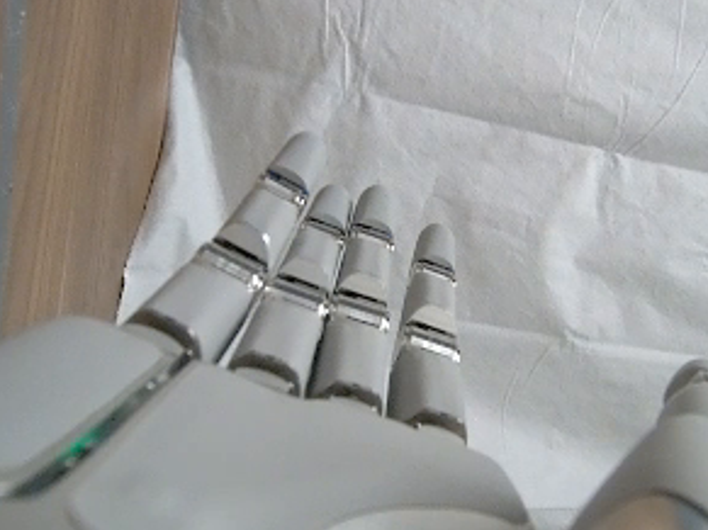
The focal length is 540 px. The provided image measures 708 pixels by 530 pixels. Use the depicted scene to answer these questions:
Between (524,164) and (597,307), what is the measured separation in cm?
19.4

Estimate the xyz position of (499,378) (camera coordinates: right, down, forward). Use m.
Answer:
(0.188, 0.133, 0.659)

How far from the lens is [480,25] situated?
59.8cm

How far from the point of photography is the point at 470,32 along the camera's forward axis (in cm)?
59.9

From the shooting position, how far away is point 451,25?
1.966 feet

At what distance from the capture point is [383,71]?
609 millimetres

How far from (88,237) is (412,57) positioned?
0.361 m

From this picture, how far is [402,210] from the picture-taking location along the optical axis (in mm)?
638

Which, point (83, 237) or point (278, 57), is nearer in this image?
point (83, 237)

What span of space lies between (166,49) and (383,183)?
25.5 cm

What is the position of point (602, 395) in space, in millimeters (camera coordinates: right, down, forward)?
(325, 157, 656)

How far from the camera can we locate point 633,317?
0.645 m

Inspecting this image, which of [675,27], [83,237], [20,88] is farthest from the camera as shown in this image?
[675,27]

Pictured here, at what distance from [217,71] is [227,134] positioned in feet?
0.206

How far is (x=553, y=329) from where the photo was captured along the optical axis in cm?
64.8

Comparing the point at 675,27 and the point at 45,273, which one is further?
the point at 675,27

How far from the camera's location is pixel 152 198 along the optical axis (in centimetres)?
62.9

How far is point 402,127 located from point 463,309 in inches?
8.43

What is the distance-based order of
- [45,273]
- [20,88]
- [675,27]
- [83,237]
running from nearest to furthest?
1. [20,88]
2. [45,273]
3. [83,237]
4. [675,27]

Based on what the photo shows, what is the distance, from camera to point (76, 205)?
490 millimetres

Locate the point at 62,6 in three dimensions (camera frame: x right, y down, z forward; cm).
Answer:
(-19.0, -16.1, 40.8)

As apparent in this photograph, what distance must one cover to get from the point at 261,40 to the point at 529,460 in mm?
562
